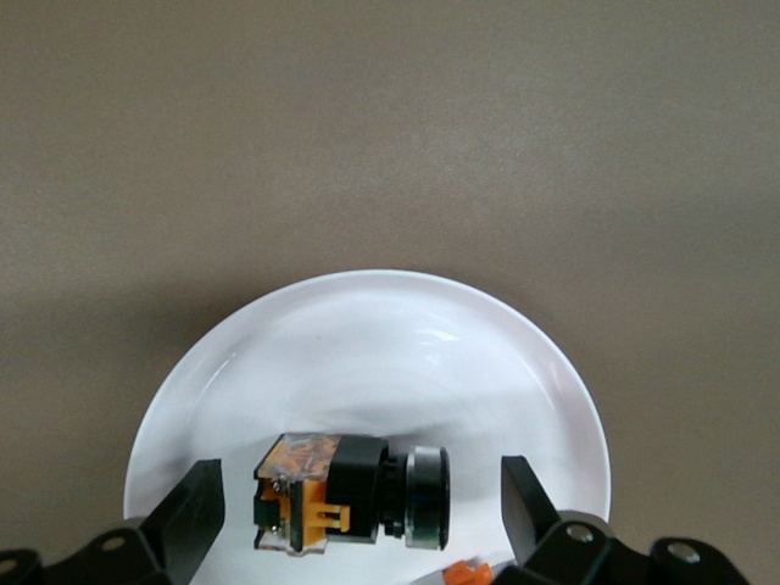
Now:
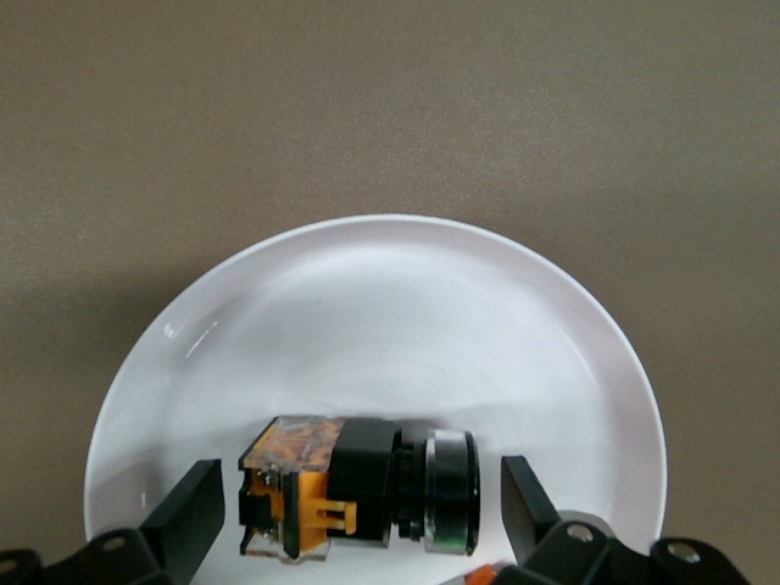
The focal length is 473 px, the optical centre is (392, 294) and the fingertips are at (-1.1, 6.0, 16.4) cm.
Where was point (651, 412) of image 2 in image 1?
[597, 431]
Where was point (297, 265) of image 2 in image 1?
[302, 306]
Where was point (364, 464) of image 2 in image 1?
[356, 474]
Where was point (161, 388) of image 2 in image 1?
[188, 410]
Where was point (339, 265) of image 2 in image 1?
[337, 306]
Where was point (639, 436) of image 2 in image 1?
[588, 450]
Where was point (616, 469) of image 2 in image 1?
[569, 477]
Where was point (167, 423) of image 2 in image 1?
[192, 439]
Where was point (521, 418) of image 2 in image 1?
[489, 434]
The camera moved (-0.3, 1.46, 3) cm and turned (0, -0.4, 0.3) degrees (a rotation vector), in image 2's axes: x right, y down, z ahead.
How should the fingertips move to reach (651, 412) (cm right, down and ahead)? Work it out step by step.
Match in image 1: (597, 431)
Lens distortion: small
Without the rotation = (597, 431) rotated by (0, 0.4, -0.3) degrees = (602, 430)
Shift in x = 602 - 651 = -49 px
Pixels from centre = 602 - 392 = 210 px
Depth = (focal length · move right - pixels from centre · move ahead) / shift = (473 · (-0.3) - 210 · 3) / (-49) = (-141.9 - 630) / (-49) = -771.9 / (-49) = 15.8 cm
Right of the camera = (x - centre x) · depth / focal length = (651 - 392) · 15.8 / 473 = 8.7 cm
Down from the camera = (y - centre y) · depth / focal length = (412 - 294) · 15.8 / 473 = 3.9 cm
From the fingertips = (right, down, depth) - fingertips = (8.7, 3.9, 15.8) - (-1.1, 6.0, 16.4) = (9.8, -2.1, -0.6) cm
Would closing now pinch that exact spot? no
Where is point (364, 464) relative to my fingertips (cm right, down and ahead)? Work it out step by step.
Match in image 1: (356, 474)
Lens distortion: small, but the parallax is too slight for a reliable depth
Estimated depth ≈ 13.2 cm
Right of the camera = (x - centre x) · depth / focal length = (364 - 392) · 13.2 / 473 = -0.8 cm
Down from the camera = (y - centre y) · depth / focal length = (464 - 294) · 13.2 / 473 = 4.7 cm
From the fingertips = (right, down, depth) - fingertips = (-0.8, 4.7, 13.2) - (-1.1, 6.0, 16.4) = (0.3, -1.3, -3.2) cm
Would closing now pinch that exact spot? maybe
